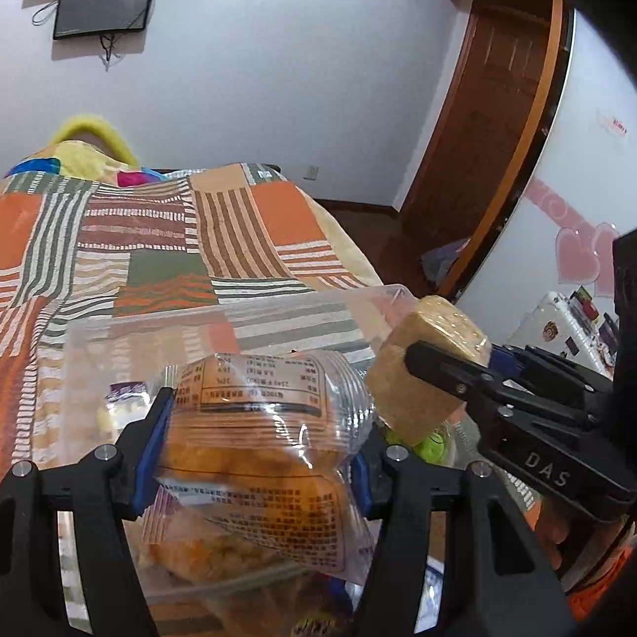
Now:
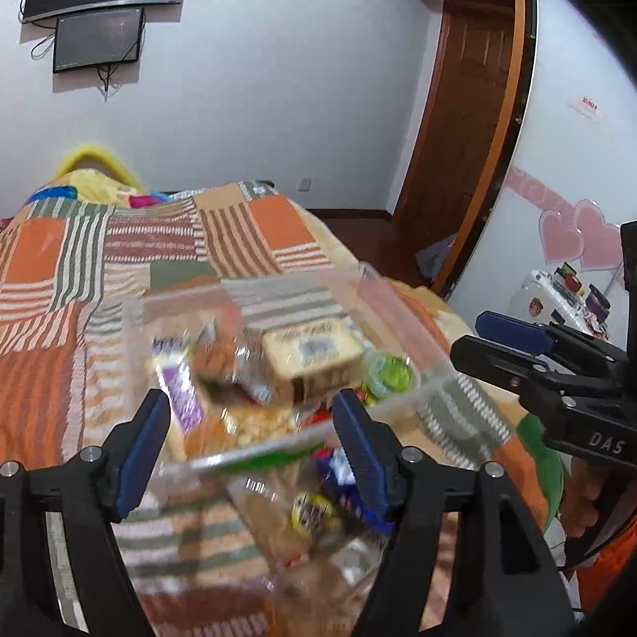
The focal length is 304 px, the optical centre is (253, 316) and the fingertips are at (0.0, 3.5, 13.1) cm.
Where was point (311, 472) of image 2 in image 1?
[314, 590]
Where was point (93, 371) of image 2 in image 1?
[42, 401]
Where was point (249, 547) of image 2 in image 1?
out of view
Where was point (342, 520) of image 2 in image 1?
[346, 630]
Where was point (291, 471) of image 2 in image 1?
[290, 589]
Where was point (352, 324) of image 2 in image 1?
[374, 358]
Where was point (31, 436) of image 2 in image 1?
out of view
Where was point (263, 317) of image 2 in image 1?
[263, 342]
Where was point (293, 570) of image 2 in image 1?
out of view
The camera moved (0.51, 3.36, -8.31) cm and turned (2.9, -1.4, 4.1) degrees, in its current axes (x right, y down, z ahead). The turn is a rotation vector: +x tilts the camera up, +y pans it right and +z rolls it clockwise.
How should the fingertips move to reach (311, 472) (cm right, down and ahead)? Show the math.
Match in image 1: (314, 590)
Lens distortion: too large to triangulate
Depth by eye ≈ 18.0 cm
Right of the camera ≈ 3.8 cm
Down from the camera ≈ 10.3 cm
From the fingertips = (right, down, depth) - fingertips = (3.8, 10.3, 18.0) - (0.0, 3.5, 13.1) = (3.8, 6.8, 4.9) cm
Between the fingers? no
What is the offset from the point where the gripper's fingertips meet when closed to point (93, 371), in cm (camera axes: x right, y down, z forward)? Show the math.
Match in image 1: (42, 401)
Lens distortion: too large to triangulate
Depth by eye ≈ 28.2 cm
Right of the camera ≈ -16.7 cm
Down from the camera ≈ 5.7 cm
From the fingertips = (right, down, depth) - fingertips = (-16.7, 5.7, 28.2) - (0.0, 3.5, 13.1) = (-16.7, 2.2, 15.1) cm
Between the fingers? no
